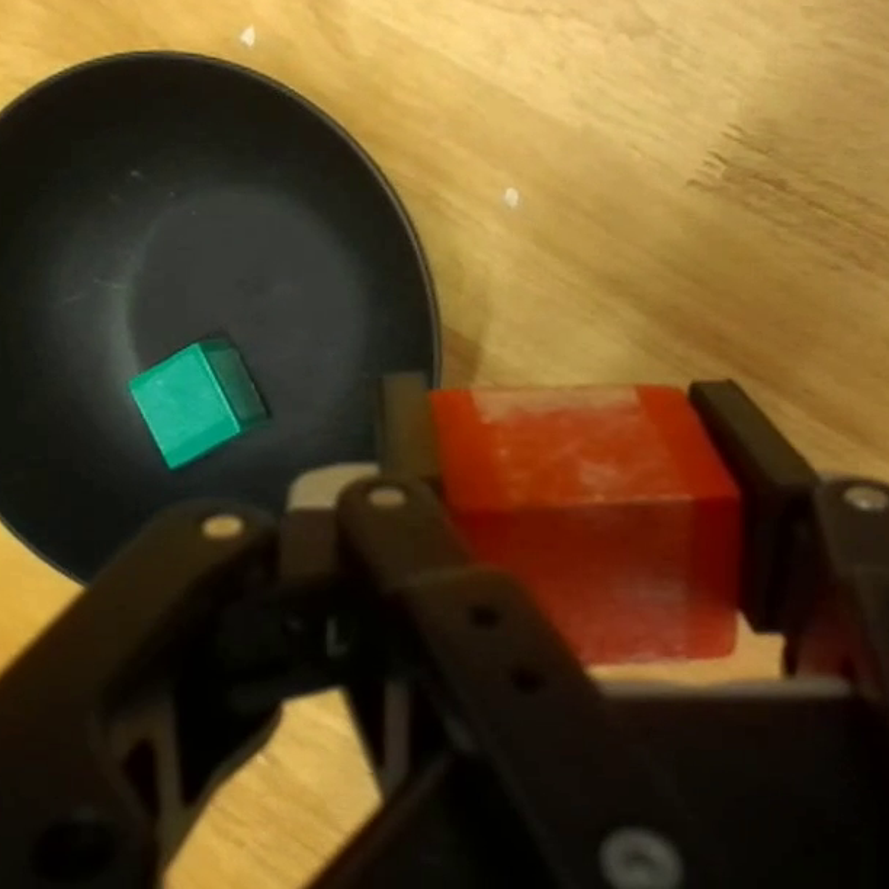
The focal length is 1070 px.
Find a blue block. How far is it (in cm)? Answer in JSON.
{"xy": [192, 403], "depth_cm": 36.4}
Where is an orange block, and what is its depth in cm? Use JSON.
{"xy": [591, 526], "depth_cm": 13.9}
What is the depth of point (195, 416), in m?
0.364
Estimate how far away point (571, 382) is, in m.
0.355
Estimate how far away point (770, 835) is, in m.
0.080
